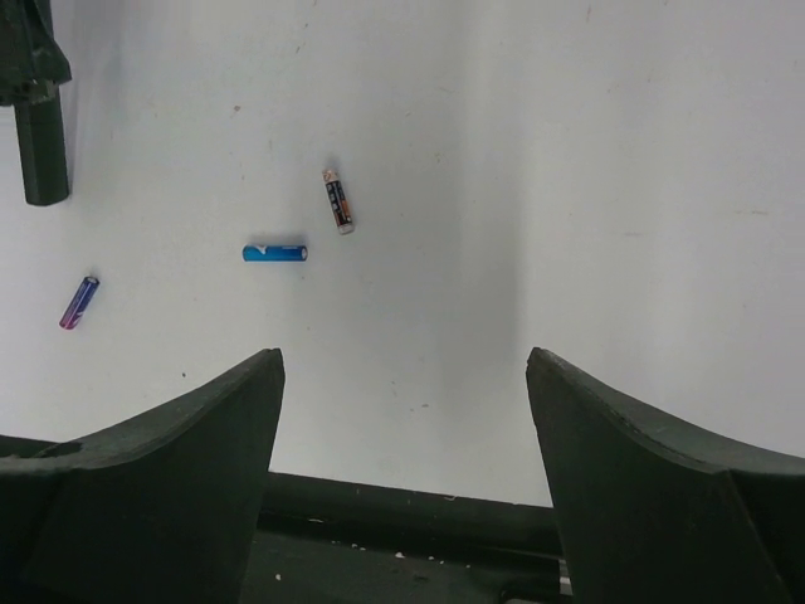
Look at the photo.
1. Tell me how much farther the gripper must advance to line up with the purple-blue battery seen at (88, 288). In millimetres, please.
That'd be 153 millimetres.
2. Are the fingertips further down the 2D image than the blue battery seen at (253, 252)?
Yes.
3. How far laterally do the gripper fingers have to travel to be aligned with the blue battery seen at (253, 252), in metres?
Estimate: 0.10 metres left.
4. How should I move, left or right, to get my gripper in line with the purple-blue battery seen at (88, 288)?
left
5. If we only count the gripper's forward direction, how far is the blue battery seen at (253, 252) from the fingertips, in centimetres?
15 centimetres from the fingertips.
